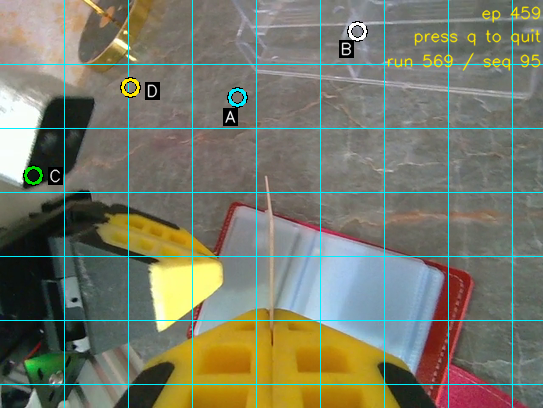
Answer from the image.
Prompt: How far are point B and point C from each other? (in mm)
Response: Roughly 215 millimetres.

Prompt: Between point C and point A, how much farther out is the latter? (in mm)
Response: Roughly 149 millimetres.

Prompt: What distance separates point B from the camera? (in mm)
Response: Roughly 232 millimetres.

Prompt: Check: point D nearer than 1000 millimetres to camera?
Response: Yes.

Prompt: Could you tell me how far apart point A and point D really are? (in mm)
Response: Roughly 204 millimetres.

